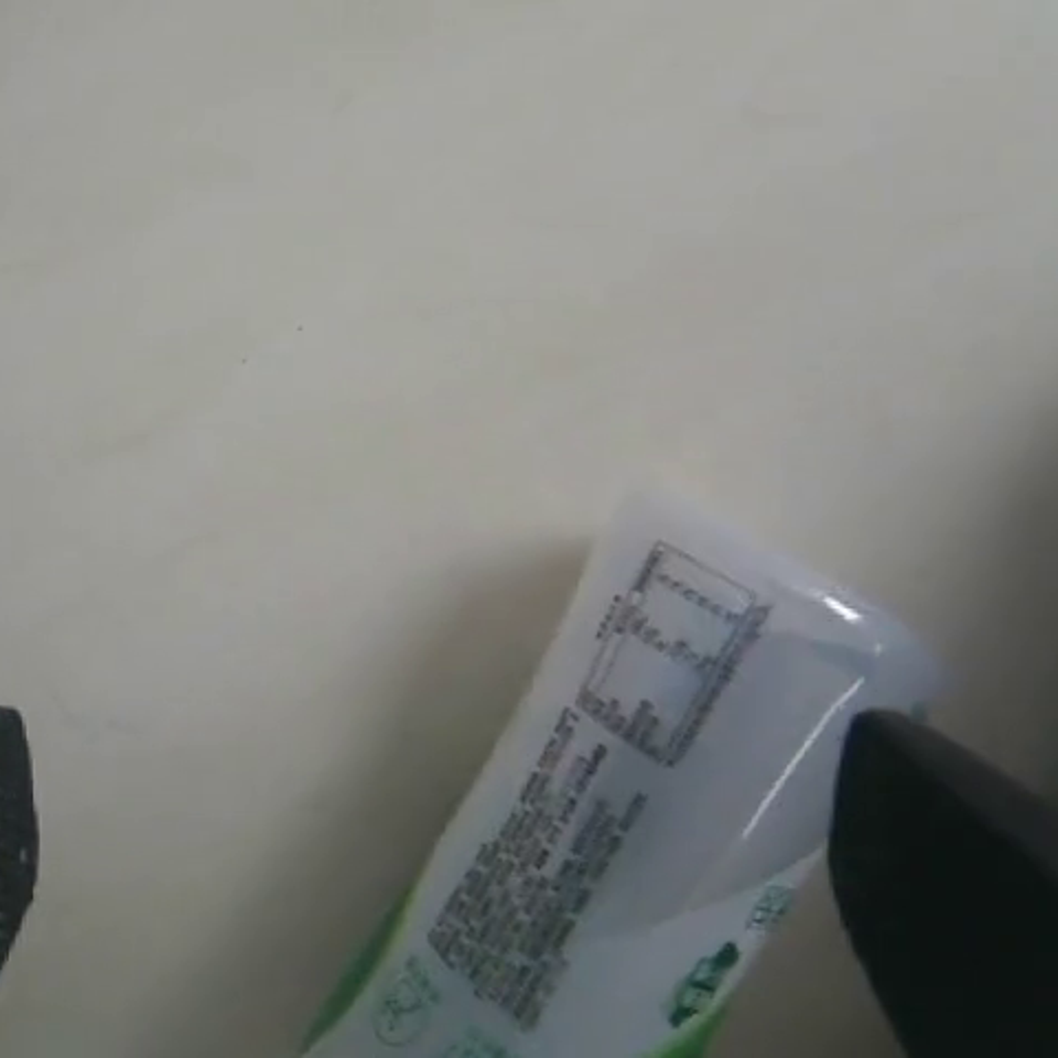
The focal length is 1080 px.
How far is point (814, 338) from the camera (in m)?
0.242
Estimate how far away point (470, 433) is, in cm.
24.9
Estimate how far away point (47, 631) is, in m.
0.258
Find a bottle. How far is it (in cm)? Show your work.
Location: (655, 814)
Endpoints: (482, 769), (767, 933)
Apparent span = sqrt((767 - 482)**2 + (933 - 769)**2) = 329 px
Actual span ~ 5.5 cm
Distance = focal length * actual span / apparent span = 1080 * 5.5 / 329 = 18.1 cm
